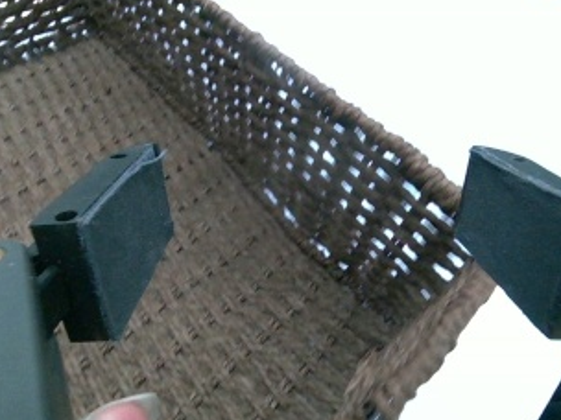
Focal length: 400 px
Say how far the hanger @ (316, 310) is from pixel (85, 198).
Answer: no hanger in view
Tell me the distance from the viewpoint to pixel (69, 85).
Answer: ~32.7 centimeters
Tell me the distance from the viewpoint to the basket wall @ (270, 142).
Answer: ~23.5 centimeters
